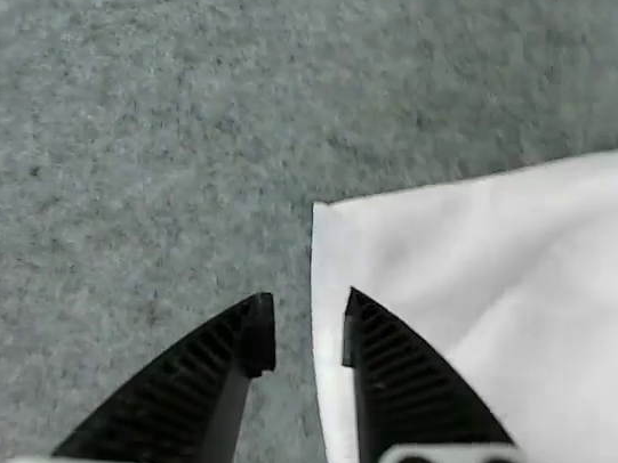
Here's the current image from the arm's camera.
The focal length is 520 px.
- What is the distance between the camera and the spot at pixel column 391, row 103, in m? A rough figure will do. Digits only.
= 0.22
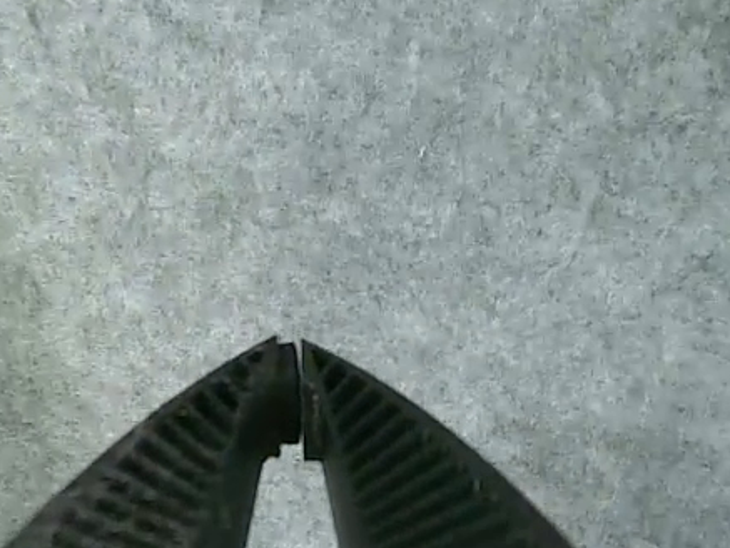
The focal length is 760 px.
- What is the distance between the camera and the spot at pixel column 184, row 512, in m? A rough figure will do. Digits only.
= 0.09
